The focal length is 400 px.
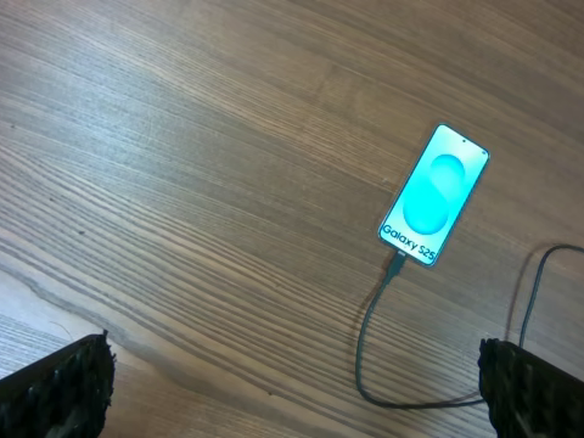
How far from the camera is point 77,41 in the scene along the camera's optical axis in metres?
0.402

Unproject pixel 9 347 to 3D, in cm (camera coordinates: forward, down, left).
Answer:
(38.4, 12.4, 27.2)

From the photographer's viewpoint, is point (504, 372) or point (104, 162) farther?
point (104, 162)

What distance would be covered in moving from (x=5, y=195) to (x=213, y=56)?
0.247m

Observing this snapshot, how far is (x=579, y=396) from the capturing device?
0.217 feet

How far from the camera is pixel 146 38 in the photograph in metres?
0.409

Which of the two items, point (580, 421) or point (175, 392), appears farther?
point (175, 392)

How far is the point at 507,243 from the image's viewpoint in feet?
1.429

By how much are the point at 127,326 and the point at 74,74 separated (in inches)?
10.14

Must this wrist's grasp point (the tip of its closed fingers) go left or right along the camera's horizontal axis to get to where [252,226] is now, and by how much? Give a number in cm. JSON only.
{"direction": "left", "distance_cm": 4.2}

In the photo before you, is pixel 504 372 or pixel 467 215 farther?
pixel 467 215

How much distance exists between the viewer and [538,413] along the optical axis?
0.077m

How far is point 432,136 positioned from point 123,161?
328 millimetres

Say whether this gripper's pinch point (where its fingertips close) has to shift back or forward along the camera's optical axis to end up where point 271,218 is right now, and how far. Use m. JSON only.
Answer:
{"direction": "forward", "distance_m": 0.317}

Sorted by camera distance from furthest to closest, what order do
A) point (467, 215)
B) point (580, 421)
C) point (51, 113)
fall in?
point (467, 215) → point (51, 113) → point (580, 421)

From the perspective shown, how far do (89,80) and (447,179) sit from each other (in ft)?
1.270

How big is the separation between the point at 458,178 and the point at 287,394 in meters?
0.294

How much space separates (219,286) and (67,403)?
32.7 centimetres

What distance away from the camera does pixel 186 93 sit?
41.0 cm

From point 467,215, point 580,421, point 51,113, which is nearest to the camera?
point 580,421

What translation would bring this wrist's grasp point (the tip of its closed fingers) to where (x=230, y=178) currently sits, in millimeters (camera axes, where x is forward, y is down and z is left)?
(315, -76, 65)

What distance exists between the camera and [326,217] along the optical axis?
0.418 meters

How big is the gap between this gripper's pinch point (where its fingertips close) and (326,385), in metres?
0.346

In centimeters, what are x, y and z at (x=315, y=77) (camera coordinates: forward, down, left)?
(42.4, -15.3, -2.6)

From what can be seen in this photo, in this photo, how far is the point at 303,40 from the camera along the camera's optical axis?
1.394ft

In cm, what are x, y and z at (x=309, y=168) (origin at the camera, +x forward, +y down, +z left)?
(41.9, -5.3, -1.9)

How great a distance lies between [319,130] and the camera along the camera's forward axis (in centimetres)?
42.2
